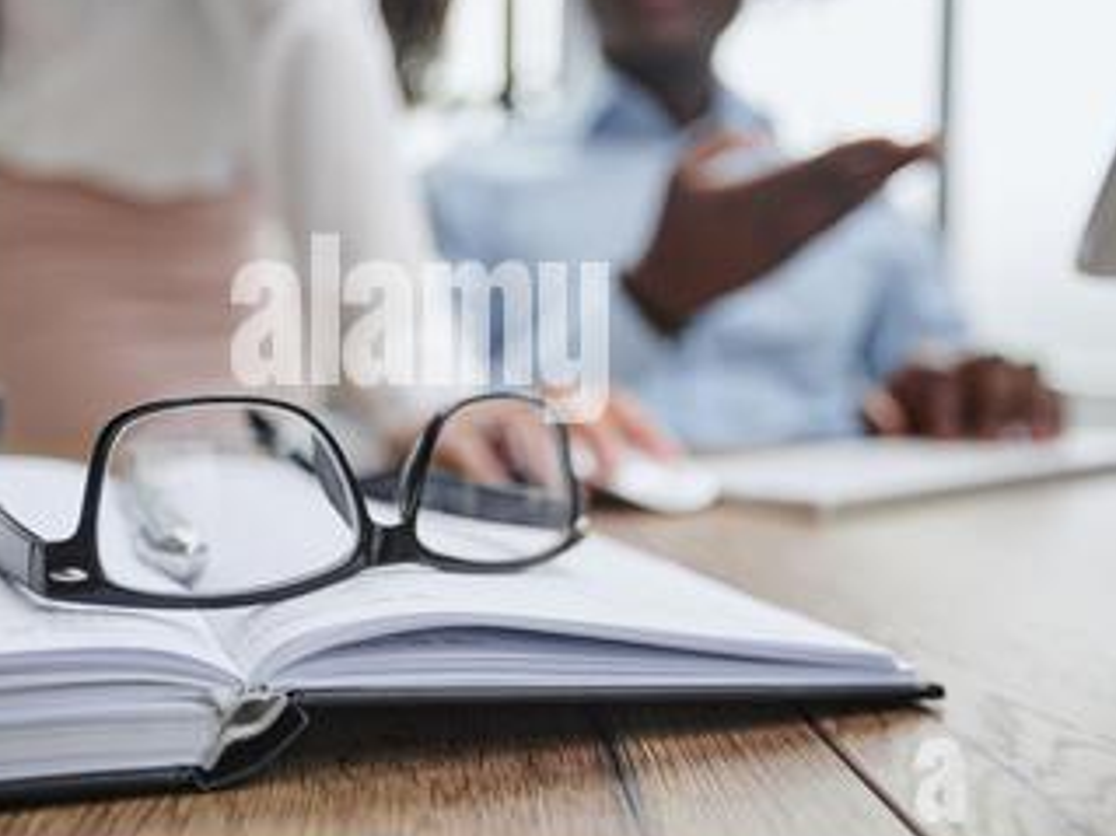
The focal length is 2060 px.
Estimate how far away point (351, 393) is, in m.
0.620
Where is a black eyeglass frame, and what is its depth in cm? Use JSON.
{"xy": [365, 554], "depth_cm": 43.0}
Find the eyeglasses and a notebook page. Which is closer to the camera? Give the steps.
Eyeglasses: at (285, 508), depth ≈ 48.4 cm
Notebook page: at (547, 603), depth ≈ 40.8 cm
Depths: 40.8 < 48.4
Closer to the camera: notebook page
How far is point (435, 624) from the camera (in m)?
0.391
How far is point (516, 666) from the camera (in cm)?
40.0
